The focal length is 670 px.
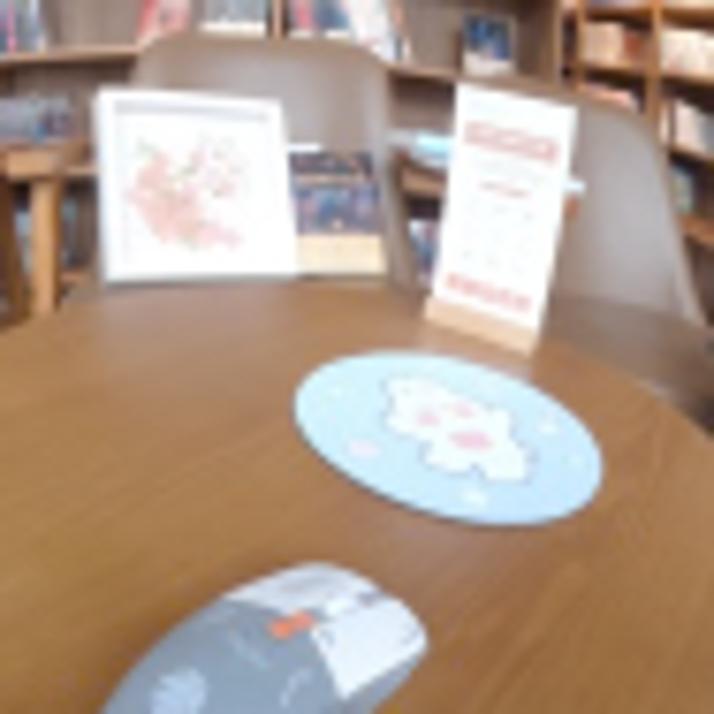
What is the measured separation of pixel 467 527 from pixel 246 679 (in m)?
0.173

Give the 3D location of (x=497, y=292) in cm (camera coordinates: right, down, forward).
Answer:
(12.4, -5.9, 57.5)

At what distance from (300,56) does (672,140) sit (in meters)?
2.504

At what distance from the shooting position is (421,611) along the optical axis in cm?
26.4

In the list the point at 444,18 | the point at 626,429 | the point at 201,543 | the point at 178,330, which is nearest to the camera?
the point at 201,543

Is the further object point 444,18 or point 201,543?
point 444,18

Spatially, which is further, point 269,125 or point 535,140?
point 269,125

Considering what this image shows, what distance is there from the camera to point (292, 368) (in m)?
0.466

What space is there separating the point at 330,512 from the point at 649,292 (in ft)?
3.792

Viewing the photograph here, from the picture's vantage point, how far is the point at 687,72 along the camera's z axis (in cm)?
258.7

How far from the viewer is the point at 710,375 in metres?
0.939

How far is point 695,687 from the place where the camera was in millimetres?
241

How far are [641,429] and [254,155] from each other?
2.307 ft

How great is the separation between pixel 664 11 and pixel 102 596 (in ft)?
11.390

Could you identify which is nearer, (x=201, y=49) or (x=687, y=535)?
(x=687, y=535)

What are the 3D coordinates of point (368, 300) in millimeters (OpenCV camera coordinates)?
(12, -55, 628)

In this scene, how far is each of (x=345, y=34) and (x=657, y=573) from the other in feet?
6.147

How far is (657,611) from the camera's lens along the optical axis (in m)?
0.285

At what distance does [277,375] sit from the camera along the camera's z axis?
0.451 m

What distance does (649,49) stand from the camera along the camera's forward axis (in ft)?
10.051

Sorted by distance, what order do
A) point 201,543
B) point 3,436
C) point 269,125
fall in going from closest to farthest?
1. point 201,543
2. point 3,436
3. point 269,125

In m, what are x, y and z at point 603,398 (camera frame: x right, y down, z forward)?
(0.198, 0.025, 0.506)

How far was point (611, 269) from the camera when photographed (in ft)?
4.121
